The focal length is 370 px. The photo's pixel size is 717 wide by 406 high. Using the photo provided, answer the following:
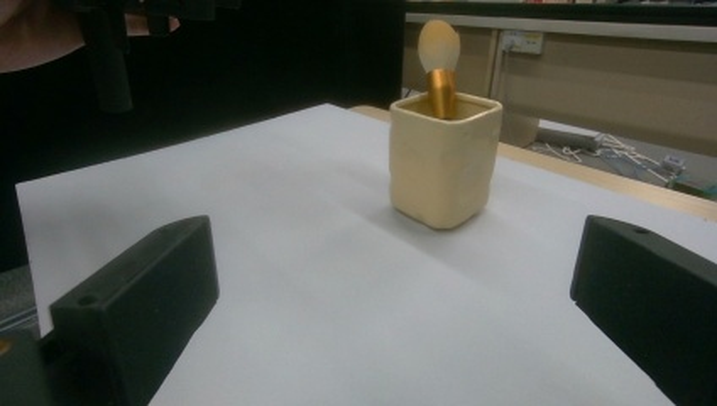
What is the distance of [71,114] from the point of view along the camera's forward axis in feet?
2.293

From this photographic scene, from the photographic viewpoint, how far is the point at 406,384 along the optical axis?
220 millimetres

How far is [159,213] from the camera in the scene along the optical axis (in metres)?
0.394

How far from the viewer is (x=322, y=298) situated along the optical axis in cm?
28.3

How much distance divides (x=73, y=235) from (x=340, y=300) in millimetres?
286

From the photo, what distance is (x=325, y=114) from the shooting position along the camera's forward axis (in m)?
0.667

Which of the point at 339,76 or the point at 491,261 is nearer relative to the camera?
the point at 491,261

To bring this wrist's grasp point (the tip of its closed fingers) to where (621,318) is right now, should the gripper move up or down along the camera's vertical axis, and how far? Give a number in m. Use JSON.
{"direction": "down", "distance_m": 0.019}

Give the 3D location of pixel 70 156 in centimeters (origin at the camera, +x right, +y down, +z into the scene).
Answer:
(-57.7, -9.2, 73.0)

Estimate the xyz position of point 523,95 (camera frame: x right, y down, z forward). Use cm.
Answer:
(72.4, -46.8, 160.4)

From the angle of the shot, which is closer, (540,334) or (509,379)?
(509,379)

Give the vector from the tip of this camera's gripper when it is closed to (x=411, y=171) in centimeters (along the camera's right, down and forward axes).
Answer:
(4.1, -3.5, 22.7)

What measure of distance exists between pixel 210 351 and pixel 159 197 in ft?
0.815

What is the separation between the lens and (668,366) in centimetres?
6.9

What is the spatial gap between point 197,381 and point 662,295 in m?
0.241

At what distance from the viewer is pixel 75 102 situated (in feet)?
2.279

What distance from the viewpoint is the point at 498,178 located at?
441 mm

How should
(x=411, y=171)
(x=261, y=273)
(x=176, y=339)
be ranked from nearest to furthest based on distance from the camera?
1. (x=176, y=339)
2. (x=261, y=273)
3. (x=411, y=171)

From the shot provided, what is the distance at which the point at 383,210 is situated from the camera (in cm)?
38.8

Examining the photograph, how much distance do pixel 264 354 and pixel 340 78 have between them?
1.017 meters

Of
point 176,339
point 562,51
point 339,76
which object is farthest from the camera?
point 562,51

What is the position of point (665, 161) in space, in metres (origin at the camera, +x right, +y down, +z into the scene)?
(1.568, -0.209, 1.860)

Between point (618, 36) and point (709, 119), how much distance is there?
0.405 meters

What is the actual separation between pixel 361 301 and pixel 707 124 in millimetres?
1544

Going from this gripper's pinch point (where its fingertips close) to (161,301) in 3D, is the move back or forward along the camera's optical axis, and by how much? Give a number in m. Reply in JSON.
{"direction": "back", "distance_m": 0.044}

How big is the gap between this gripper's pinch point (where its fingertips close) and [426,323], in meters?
0.171

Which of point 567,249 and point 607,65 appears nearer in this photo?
point 567,249
